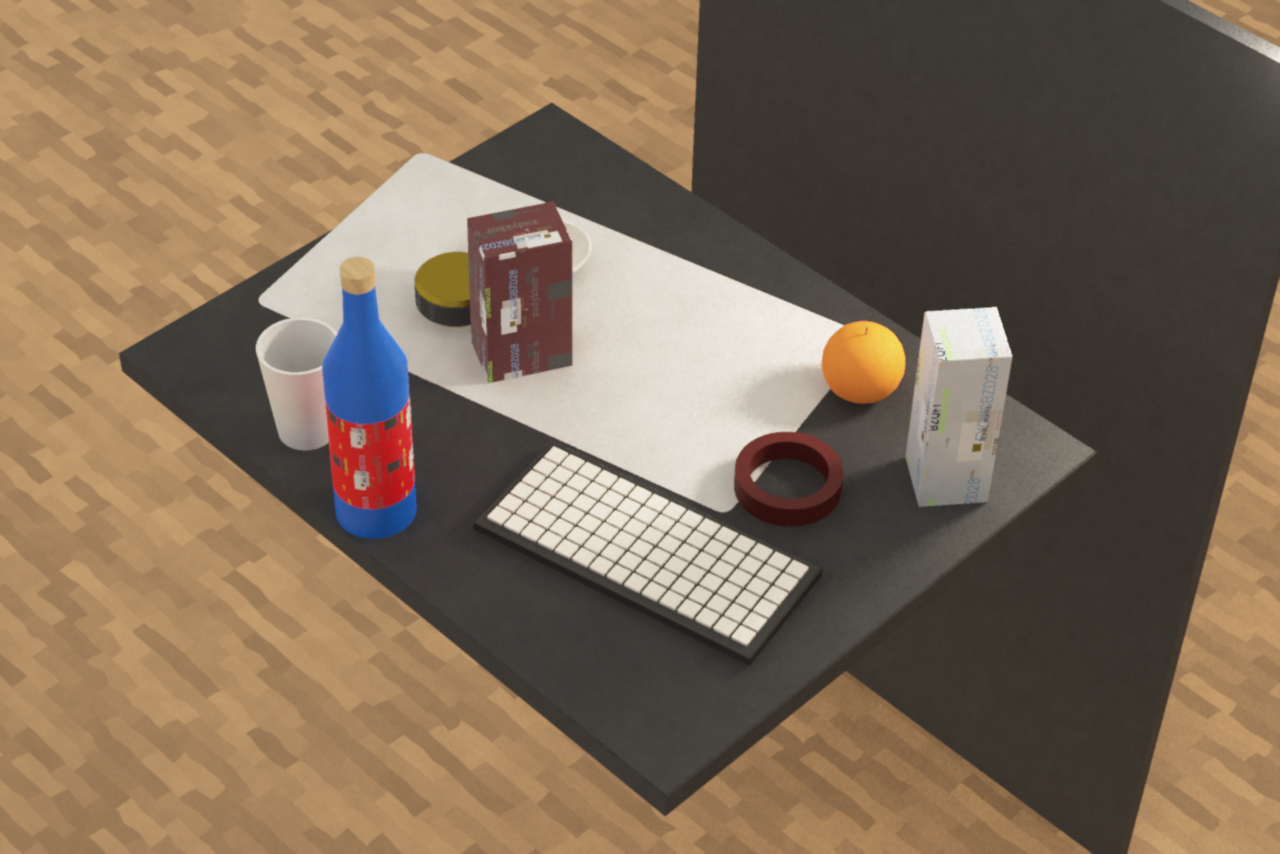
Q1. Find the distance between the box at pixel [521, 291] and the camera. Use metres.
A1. 2.41 metres

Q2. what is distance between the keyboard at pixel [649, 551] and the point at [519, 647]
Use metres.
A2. 0.16 metres

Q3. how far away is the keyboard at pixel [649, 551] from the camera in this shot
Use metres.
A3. 2.31 metres

